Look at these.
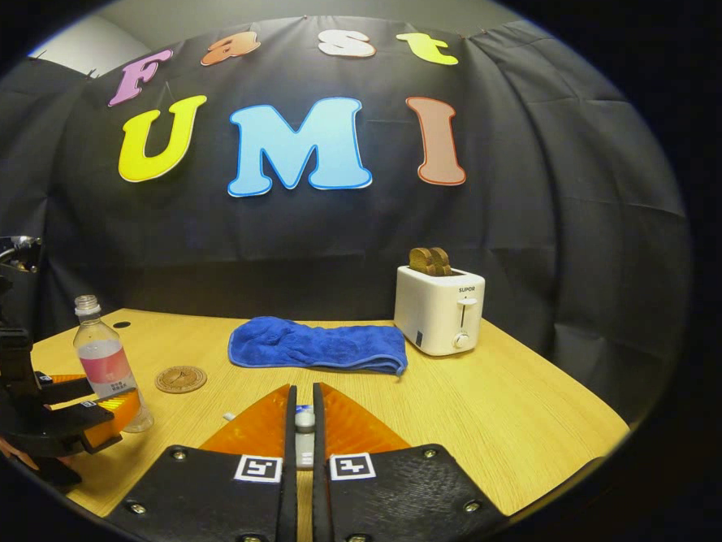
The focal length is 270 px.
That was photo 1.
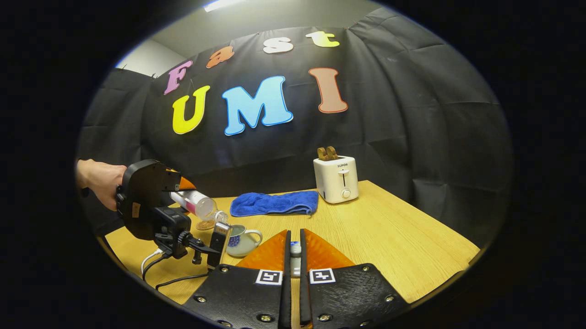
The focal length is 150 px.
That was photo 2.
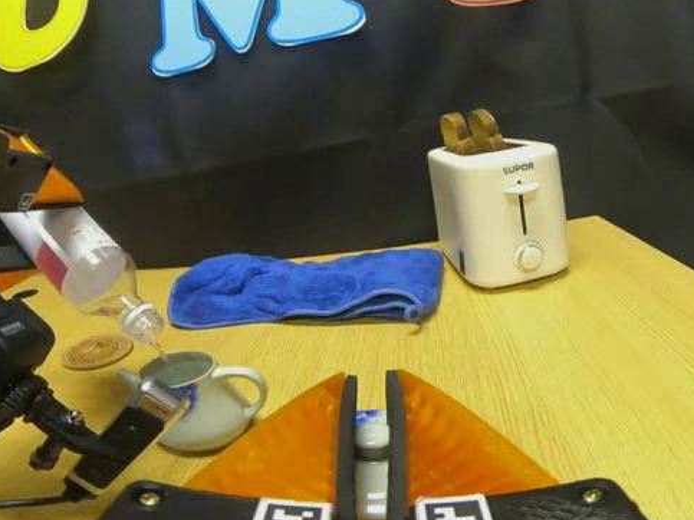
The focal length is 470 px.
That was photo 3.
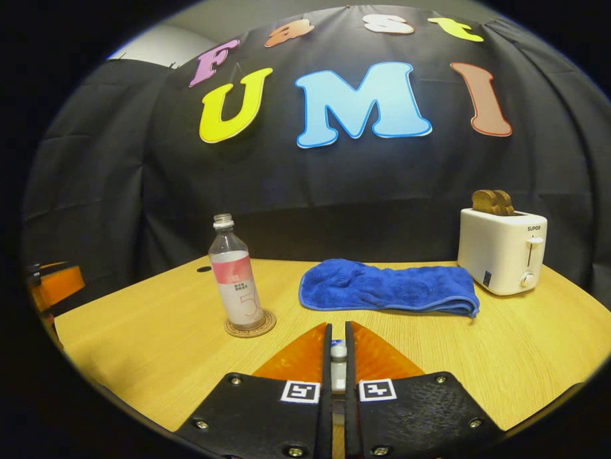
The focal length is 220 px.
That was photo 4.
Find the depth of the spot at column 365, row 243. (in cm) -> About 53.4cm
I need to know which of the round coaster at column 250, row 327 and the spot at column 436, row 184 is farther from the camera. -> The spot at column 436, row 184
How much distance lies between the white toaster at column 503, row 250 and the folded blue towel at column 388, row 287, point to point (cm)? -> About 22.0cm
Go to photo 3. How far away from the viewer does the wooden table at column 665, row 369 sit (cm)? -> About 25.7cm
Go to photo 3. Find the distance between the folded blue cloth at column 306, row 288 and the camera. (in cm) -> About 53.0cm
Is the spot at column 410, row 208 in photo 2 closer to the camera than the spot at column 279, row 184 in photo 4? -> Yep
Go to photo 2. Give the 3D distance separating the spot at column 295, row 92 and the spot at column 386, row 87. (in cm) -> About 46.4cm
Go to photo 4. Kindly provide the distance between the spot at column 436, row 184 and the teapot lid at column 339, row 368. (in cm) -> About 50.5cm
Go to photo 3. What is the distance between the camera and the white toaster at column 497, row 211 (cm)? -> About 44.2cm
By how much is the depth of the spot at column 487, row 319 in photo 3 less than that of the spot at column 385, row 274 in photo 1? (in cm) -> 22.2cm
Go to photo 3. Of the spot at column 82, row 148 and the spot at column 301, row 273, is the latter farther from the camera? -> Nope
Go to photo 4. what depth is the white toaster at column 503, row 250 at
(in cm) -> About 22.9cm
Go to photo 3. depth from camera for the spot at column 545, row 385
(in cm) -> About 29.3cm
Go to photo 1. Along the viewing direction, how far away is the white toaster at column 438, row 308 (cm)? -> About 43.4cm
